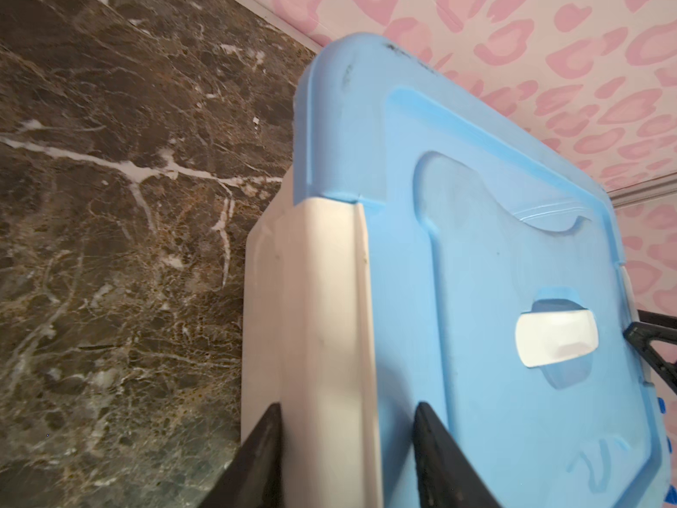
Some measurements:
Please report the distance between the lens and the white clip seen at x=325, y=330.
approximately 7.7 centimetres
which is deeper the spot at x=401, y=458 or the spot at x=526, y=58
the spot at x=526, y=58
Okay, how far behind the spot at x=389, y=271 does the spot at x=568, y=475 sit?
approximately 4.4 centimetres
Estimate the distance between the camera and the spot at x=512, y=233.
approximately 15.3 centimetres
